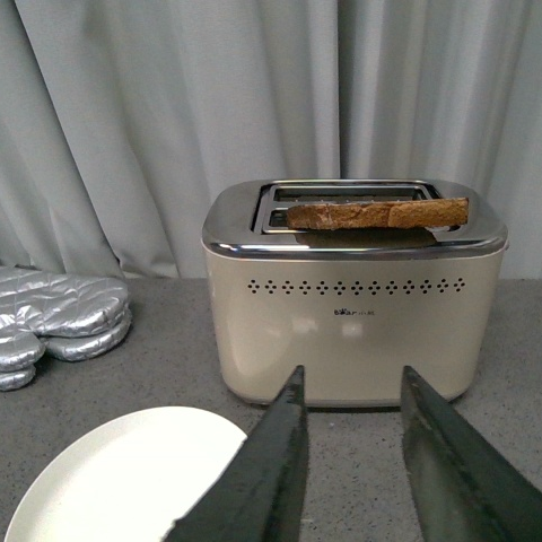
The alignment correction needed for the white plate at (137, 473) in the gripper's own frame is fifteen centimetres to the left and twenty-six centimetres down.
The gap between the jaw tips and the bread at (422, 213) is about twenty centimetres.
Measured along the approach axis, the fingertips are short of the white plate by sixteen centimetres.
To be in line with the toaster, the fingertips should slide three centimetres to the right.
